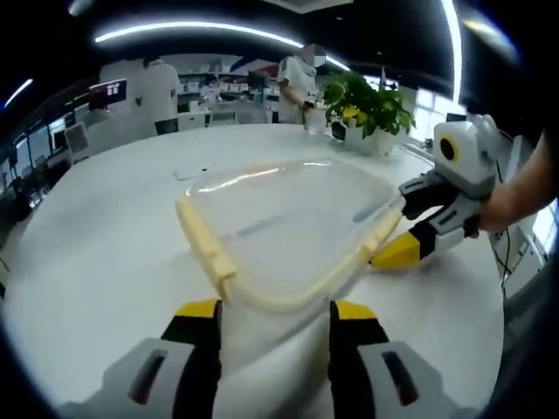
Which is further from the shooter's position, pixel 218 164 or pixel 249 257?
pixel 218 164

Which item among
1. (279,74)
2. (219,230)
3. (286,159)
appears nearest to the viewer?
(219,230)

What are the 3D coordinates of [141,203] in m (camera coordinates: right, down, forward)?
(-0.198, -0.019, 0.218)

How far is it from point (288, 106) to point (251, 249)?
4.683ft

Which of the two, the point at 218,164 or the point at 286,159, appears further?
the point at 286,159

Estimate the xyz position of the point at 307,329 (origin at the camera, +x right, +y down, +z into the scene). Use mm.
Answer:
(21, 80, 112)

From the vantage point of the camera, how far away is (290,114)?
4.216 ft

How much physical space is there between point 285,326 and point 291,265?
4.7cm

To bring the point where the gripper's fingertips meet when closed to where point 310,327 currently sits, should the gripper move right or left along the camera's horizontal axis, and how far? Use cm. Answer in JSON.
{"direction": "right", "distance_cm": 2.6}

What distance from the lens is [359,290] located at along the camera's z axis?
142 millimetres

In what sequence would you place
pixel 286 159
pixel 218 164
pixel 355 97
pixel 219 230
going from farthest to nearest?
pixel 355 97
pixel 286 159
pixel 218 164
pixel 219 230

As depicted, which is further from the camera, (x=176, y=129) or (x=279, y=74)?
(x=176, y=129)

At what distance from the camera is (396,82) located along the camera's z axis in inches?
137.44

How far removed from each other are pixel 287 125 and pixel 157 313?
1.12m

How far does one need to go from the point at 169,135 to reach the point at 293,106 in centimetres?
98.0

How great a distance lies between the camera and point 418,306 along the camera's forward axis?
121mm

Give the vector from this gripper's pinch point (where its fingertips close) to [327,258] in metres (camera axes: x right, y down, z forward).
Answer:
(0.044, -0.016, 0.020)

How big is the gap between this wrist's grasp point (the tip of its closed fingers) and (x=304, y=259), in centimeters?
3.5

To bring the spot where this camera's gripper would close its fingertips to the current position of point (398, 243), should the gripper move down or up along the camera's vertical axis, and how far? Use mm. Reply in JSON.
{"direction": "up", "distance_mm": 26}

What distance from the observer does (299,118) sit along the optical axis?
1.27 metres

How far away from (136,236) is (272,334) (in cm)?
17.8

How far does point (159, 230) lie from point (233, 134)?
1.826 feet

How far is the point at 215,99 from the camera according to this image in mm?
3427

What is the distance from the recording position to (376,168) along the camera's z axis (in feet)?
1.53

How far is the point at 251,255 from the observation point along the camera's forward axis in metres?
0.14

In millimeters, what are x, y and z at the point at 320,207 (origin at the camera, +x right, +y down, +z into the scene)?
(46, -10, 195)

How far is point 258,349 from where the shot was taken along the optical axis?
3.83 inches
